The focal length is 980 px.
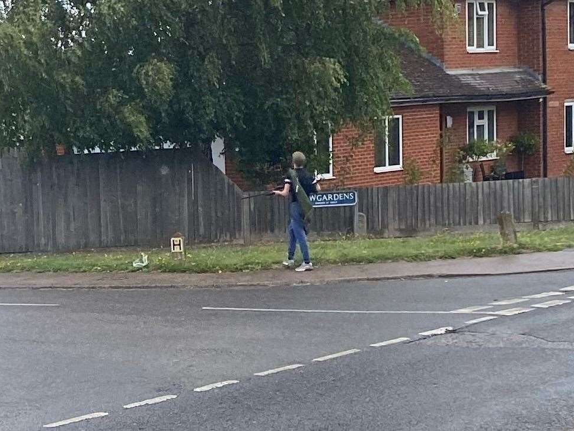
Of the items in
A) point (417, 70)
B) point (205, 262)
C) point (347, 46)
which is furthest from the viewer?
point (417, 70)

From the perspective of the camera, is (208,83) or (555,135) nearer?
(208,83)

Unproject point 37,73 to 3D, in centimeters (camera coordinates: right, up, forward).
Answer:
(-452, 257, 1764)

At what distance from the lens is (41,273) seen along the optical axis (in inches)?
660

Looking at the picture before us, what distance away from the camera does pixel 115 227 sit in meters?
20.2

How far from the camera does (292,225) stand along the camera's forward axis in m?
15.6

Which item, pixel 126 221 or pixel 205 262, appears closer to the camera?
pixel 205 262

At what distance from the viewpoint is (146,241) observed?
20318 mm

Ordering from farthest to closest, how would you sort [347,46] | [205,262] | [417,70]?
1. [417,70]
2. [347,46]
3. [205,262]

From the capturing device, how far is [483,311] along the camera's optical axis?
37.7 feet

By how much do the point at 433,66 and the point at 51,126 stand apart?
13866 mm

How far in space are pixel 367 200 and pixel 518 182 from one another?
3942mm

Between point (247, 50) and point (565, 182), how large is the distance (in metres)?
8.88

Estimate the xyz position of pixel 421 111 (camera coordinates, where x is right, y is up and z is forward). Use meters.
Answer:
(3.81, 2.92, 27.58)

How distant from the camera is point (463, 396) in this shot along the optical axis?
7731mm

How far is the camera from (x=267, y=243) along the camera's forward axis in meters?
20.4

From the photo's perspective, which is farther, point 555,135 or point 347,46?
point 555,135

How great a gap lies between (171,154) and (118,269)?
4.28m

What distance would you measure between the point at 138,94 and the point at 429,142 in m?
11.7

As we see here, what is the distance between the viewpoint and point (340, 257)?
16534mm

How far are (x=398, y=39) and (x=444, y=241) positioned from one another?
4.44 meters

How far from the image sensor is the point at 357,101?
19708 mm

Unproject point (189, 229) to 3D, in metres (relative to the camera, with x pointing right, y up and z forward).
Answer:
(-2.04, -0.29, 20.43)
